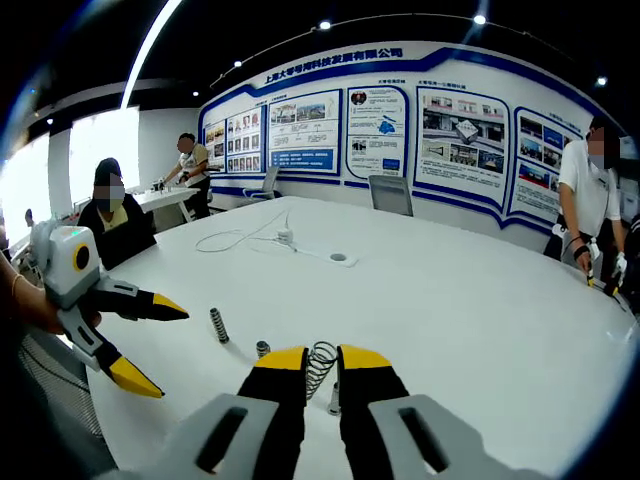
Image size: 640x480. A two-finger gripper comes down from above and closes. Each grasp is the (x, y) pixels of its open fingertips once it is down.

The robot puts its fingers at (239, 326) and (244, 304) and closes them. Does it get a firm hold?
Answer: No

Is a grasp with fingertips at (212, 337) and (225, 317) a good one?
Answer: Yes

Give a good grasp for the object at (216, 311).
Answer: [[212, 339], [225, 316]]

